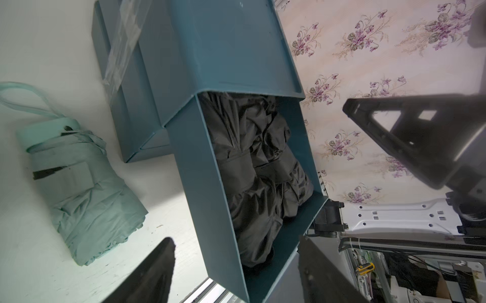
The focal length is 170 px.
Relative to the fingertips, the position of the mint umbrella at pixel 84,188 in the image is higher.
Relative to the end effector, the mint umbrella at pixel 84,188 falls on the left.
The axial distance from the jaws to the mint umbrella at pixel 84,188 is 89 mm.
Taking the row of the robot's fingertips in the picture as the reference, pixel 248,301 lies below it.
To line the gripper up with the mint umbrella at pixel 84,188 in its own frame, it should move 174 mm left and 34 mm down.
